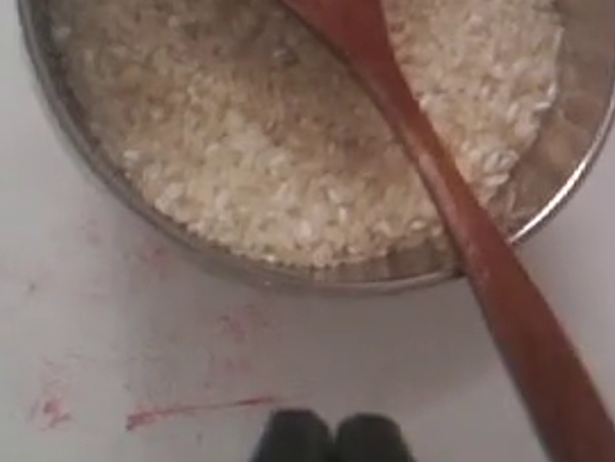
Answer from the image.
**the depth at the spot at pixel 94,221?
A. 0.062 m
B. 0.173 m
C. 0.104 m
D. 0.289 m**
D. 0.289 m

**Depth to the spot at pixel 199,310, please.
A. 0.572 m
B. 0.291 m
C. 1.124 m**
B. 0.291 m

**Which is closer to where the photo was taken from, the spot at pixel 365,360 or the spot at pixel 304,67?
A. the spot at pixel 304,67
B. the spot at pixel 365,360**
A. the spot at pixel 304,67

